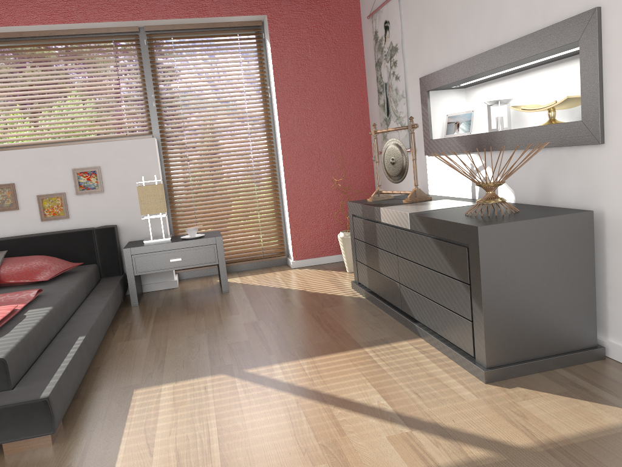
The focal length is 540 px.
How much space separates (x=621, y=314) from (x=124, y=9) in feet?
12.8

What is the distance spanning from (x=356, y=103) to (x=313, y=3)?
0.88 meters

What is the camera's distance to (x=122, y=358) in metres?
2.78

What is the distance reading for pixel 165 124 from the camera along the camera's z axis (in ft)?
14.8

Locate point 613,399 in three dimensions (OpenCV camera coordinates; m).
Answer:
(1.04, 0.57, 1.85)

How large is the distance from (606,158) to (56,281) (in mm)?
3126

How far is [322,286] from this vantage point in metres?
3.90

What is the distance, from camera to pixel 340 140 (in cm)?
462

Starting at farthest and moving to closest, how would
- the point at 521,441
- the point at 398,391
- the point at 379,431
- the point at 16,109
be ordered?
the point at 16,109 > the point at 398,391 > the point at 379,431 > the point at 521,441

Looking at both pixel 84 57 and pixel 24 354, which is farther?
pixel 84 57

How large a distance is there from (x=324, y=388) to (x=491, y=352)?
0.67 m

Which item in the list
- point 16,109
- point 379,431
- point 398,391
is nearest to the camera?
point 379,431

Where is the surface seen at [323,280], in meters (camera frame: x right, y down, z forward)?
(0.09, 0.36, 4.07)

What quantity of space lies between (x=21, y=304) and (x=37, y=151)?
1715 mm

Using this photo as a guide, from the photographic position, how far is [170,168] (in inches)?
178

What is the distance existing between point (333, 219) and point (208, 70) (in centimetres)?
164

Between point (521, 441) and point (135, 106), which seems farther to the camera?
point (135, 106)

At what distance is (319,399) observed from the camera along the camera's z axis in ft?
6.83

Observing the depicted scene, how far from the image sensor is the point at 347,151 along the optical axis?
183 inches

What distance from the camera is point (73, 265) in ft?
12.0

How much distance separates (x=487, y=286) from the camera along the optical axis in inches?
80.5

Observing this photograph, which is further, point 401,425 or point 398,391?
point 398,391

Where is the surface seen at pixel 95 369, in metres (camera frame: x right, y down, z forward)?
(-1.07, 0.67, 2.66)
